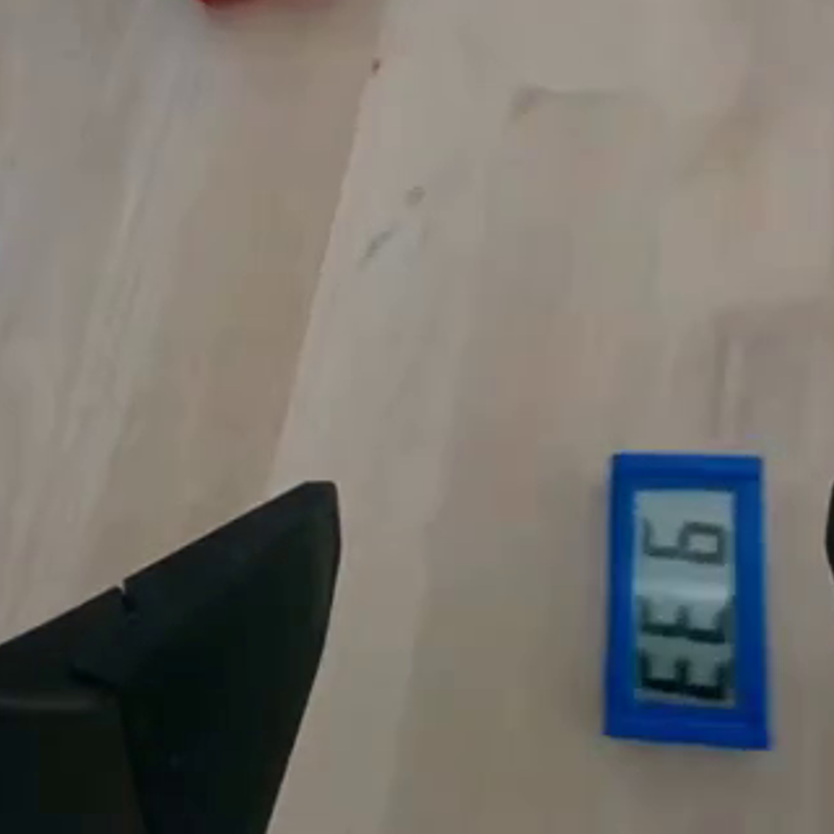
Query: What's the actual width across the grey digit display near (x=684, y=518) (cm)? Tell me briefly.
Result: Something like 2.2 cm.
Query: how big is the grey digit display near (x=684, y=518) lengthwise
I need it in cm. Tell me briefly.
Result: It measures roughly 4.6 cm.
